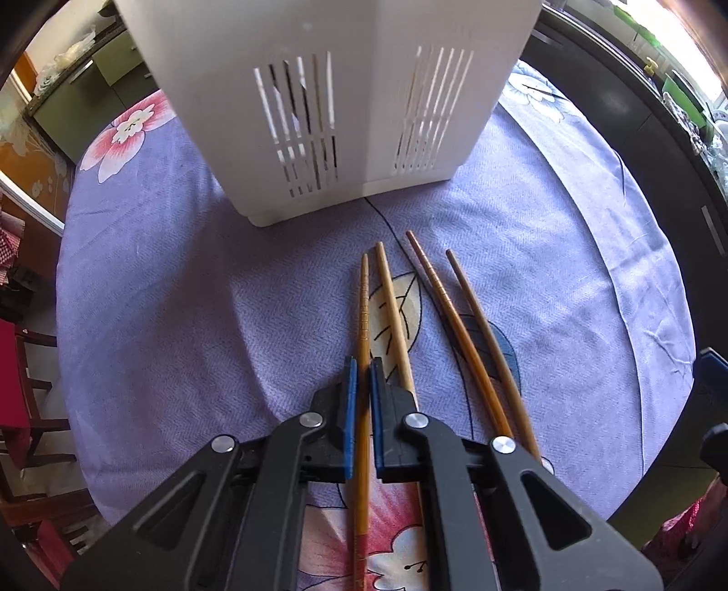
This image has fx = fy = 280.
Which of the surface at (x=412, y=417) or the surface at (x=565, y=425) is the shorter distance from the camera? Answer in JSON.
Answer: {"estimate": "surface at (x=412, y=417)"}
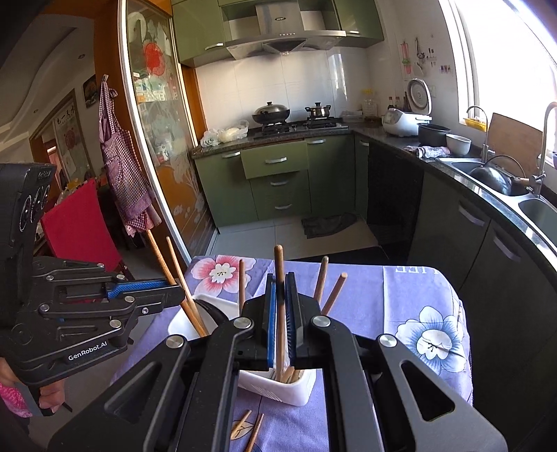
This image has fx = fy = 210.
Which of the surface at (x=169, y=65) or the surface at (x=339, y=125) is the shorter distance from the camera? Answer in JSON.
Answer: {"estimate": "surface at (x=169, y=65)"}
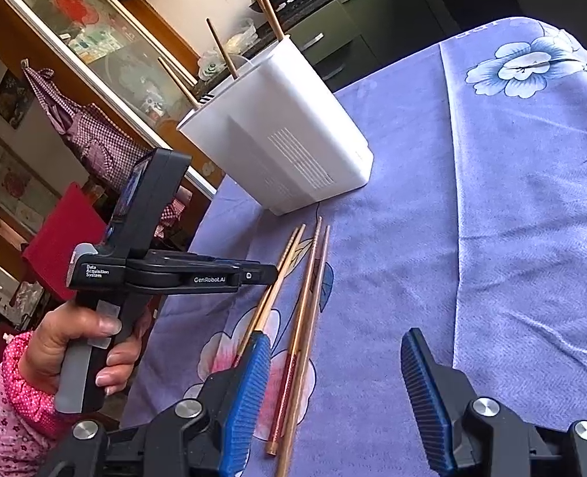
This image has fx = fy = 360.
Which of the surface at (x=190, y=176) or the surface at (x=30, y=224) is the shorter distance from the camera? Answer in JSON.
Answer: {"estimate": "surface at (x=190, y=176)"}
